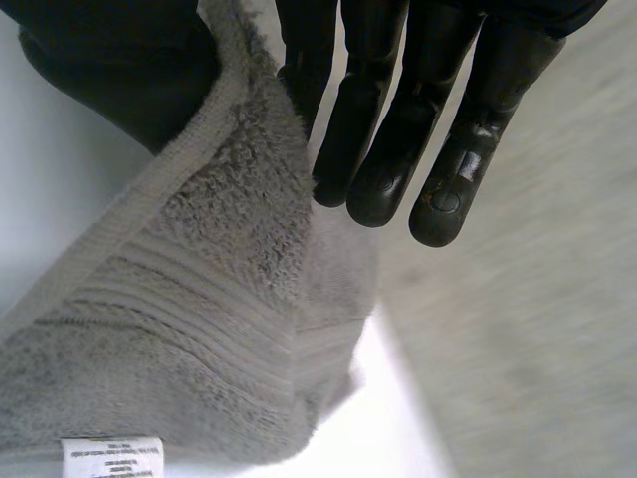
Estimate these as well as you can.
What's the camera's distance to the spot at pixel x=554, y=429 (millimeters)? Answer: 521mm
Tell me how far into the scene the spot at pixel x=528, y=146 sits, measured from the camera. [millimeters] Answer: 549mm
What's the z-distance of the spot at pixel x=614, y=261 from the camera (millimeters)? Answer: 501mm
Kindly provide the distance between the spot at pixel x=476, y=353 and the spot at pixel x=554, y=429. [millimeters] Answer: 134mm
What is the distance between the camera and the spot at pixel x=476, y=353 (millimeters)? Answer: 562mm
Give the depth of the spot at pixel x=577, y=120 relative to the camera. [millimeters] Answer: 526mm
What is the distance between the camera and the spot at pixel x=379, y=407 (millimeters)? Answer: 548mm
